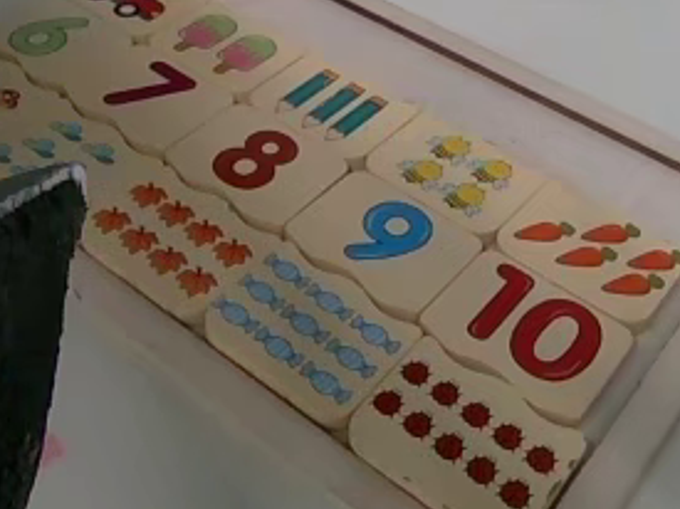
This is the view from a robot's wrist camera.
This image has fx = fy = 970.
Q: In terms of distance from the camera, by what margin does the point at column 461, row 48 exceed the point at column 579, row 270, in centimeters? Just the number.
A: 5.4
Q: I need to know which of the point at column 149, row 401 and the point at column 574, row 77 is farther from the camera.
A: point at column 574, row 77
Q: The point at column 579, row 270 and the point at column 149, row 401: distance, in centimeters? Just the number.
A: 9.2
